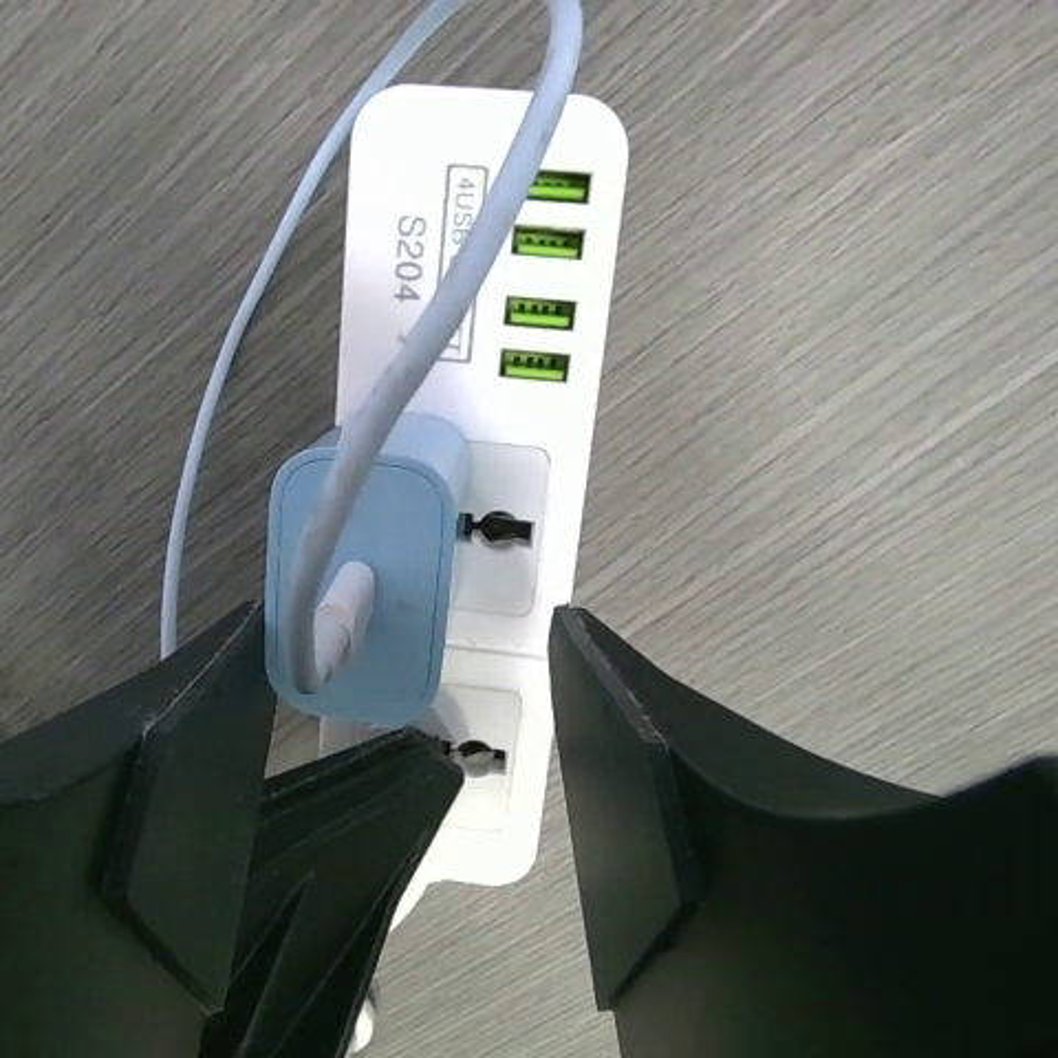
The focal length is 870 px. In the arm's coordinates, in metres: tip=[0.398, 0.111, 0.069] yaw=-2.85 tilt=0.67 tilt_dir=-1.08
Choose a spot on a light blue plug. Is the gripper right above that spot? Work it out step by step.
Light blue plug: at (393, 552)
Going straight down, the gripper lands at: (410, 632)
Offset right in the image ≈ 0.000 m
Offset up in the image ≈ 0.019 m
Image right, in the arm's axes = (cos(yaw), sin(yaw)) = (cos(-2.85), sin(-2.85)) = (-0.958, -0.287)
Image up, in the arm's axes = (-sin(yaw), cos(yaw)) = (0.287, -0.958)
Move = offset right × image right + offset up × image up = 0.000 × (-0.958, -0.287) + 0.019 × (0.287, -0.958) = (0.005, -0.018) m
Target = tip + move = (0.398, 0.111) + (0.005, -0.018) = (0.403, 0.093) m
Distance to move = √(0.005² + (-0.018)²) = 0.019 m
Lined up (within 0.02 m)? 0.019 < 0.02, so yes
